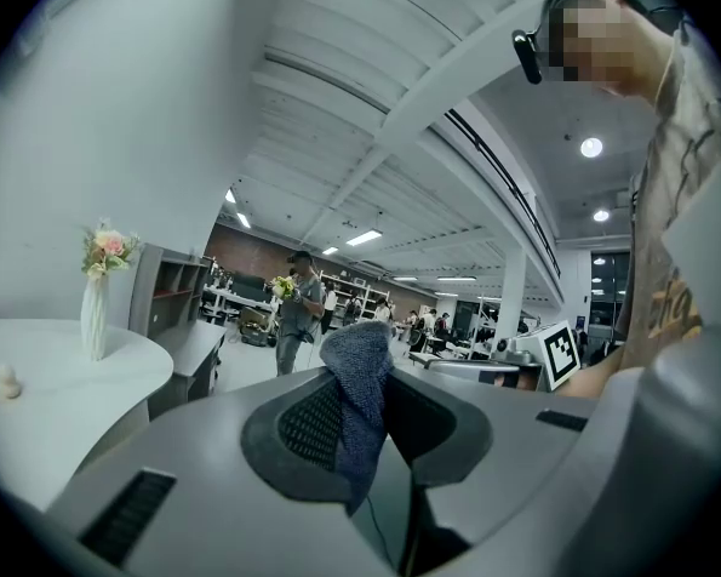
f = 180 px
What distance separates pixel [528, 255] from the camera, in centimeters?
About 218.1 cm.
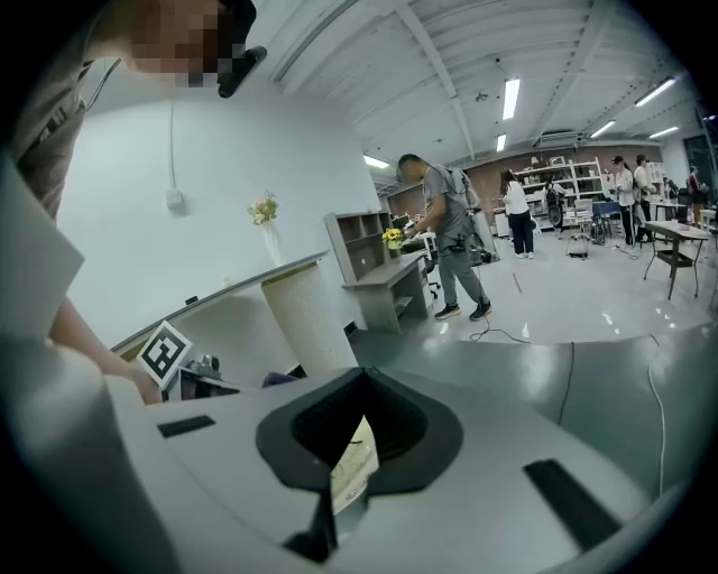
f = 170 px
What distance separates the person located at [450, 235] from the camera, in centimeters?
About 129.8 cm.
